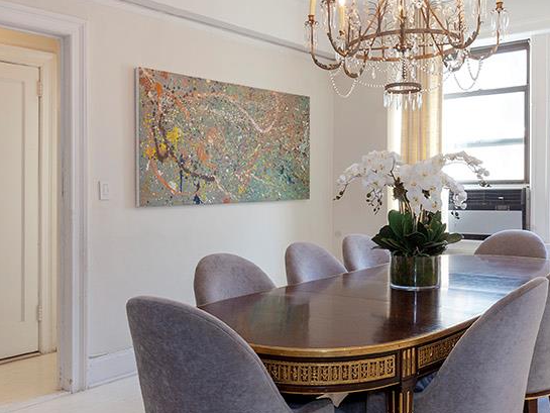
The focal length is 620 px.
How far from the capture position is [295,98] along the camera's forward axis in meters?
5.23

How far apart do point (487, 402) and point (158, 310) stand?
1039 mm

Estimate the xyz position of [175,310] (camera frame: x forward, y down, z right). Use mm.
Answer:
(1652, 271, -254)

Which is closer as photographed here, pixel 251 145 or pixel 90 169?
pixel 90 169

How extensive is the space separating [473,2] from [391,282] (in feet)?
9.94

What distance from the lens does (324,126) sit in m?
5.61

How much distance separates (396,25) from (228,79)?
1.79m

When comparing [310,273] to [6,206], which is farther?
[6,206]

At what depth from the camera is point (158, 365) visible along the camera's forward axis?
175cm

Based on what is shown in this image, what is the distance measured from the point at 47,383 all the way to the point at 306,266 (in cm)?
190

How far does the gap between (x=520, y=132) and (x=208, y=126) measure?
255cm

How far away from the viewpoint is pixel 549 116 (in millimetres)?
4756

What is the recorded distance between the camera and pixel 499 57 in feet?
16.7

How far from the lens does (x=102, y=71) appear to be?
3888 millimetres

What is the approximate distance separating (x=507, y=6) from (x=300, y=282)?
3.04m

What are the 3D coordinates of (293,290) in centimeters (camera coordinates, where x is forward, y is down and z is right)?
(275, 37, 9)

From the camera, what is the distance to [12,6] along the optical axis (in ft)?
11.3

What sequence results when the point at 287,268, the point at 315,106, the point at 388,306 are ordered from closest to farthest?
the point at 388,306
the point at 287,268
the point at 315,106

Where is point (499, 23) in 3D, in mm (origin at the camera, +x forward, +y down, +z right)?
(2628, -799, 986)

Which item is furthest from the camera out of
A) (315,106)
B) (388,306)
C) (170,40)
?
(315,106)

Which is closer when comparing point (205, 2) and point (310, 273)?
point (310, 273)

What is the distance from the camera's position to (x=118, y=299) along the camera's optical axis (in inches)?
159

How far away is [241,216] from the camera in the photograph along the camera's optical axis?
4.82 metres
